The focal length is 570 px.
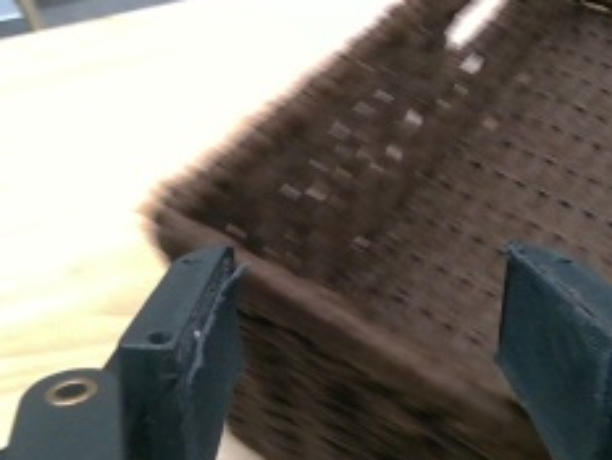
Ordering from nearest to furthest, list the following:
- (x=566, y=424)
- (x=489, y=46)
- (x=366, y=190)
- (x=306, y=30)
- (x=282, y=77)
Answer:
(x=566, y=424)
(x=366, y=190)
(x=489, y=46)
(x=282, y=77)
(x=306, y=30)

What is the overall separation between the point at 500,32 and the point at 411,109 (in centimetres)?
8.8

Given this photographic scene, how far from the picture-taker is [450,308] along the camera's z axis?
0.244 m

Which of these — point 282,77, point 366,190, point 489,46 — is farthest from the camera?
point 282,77

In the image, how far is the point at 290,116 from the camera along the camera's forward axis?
0.652 feet

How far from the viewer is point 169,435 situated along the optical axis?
0.070m

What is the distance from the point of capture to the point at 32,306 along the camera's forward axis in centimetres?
25.5

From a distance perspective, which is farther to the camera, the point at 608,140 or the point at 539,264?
the point at 608,140

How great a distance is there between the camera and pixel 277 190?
0.664 ft

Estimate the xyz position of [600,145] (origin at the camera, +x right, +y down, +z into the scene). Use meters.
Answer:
(0.156, -0.045, 0.302)

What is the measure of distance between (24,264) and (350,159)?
16.2 cm

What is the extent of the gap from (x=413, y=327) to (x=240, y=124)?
0.160m

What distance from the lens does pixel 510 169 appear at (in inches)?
11.52

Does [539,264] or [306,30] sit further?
[306,30]

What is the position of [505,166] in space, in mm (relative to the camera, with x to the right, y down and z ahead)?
(103, -32, 293)

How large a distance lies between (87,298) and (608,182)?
0.258m

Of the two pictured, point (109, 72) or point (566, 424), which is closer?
point (566, 424)

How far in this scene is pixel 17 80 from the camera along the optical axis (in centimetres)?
35.7

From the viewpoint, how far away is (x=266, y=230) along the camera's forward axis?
0.672 ft

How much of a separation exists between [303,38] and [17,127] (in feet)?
0.609

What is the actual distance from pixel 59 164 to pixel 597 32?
0.333 metres

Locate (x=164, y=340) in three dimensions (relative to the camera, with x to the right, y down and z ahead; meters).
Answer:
(-0.018, 0.014, 0.072)

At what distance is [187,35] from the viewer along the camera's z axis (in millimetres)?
387
